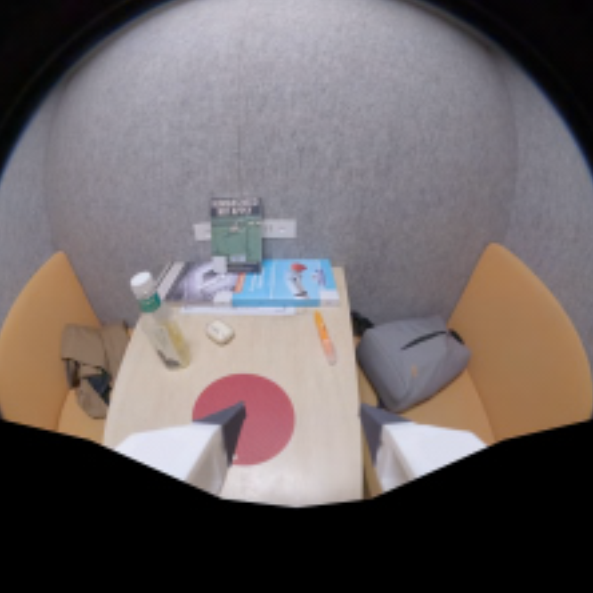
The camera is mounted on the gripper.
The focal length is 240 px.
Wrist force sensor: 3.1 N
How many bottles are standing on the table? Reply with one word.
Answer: One
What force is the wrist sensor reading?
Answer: The wrist force sensor reads 3.1 N.
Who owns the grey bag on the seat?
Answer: Can't tell from the photo.
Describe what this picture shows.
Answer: A robot's gripper reaches over a light wooden table holding books, a bottle, a small white object, an orange pen-like item and a round red mat, with a tan seat and a bag on either side and a grey felt-like wall behind.
Judging by depth only, is the blue book at [295, 284] nearer to the viewer than the wooden table at [284, 364]? Yes or no?
Answer: no
